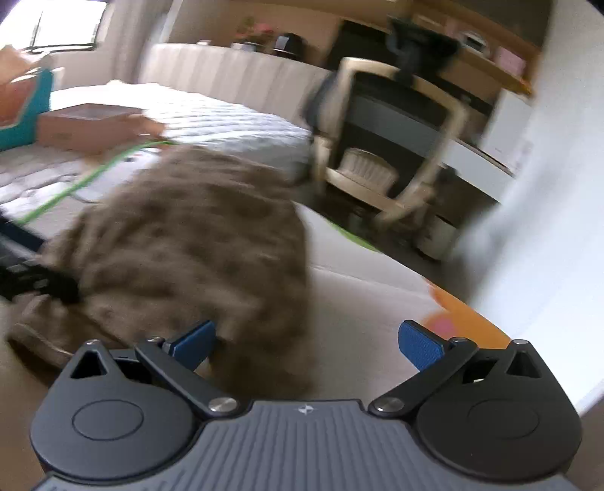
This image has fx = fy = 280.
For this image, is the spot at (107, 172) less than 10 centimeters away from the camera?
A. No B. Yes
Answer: A
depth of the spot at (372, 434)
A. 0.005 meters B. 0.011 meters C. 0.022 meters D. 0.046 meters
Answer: D
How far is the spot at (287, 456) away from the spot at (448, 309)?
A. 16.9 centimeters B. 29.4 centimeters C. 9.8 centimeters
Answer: B
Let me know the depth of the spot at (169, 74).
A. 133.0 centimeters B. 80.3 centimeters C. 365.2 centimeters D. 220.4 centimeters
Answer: A
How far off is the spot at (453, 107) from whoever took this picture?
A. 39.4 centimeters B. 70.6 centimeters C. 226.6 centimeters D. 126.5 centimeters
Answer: B
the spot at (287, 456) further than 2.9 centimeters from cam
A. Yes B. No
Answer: A
